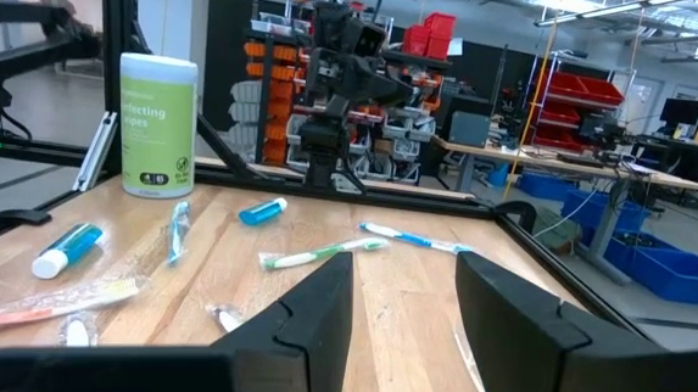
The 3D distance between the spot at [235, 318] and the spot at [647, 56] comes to 6.16 metres.
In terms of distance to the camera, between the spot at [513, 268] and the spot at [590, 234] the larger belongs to the spot at [590, 234].
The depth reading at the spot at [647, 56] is 4.78 metres.
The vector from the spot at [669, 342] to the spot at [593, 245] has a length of 0.91 metres.
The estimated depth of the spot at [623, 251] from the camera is 2.70 metres.
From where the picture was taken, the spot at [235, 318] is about 0.38 metres away.
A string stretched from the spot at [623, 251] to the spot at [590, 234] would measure 0.26 metres.
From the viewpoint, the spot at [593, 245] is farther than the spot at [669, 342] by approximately 0.81 metres.
